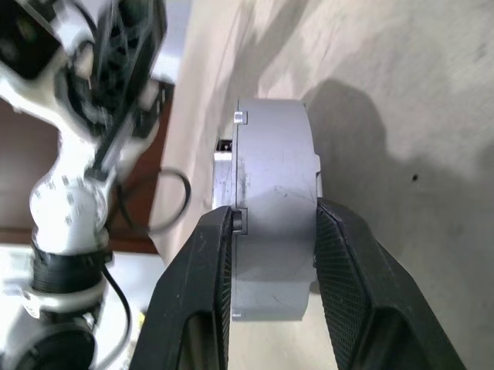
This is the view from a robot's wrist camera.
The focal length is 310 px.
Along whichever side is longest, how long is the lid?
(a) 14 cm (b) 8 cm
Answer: b
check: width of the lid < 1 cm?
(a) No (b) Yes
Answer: a
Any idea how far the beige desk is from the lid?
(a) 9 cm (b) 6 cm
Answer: b
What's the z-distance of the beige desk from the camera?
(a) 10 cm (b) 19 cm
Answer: a
